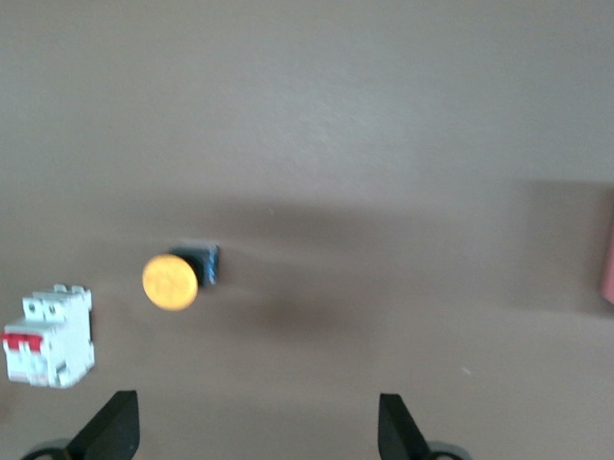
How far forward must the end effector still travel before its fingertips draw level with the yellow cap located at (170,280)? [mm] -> 128 mm.
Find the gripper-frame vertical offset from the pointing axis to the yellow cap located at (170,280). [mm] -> Up: 27 mm.
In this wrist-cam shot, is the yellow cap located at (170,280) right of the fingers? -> No.
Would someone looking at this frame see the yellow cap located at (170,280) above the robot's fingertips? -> Yes.
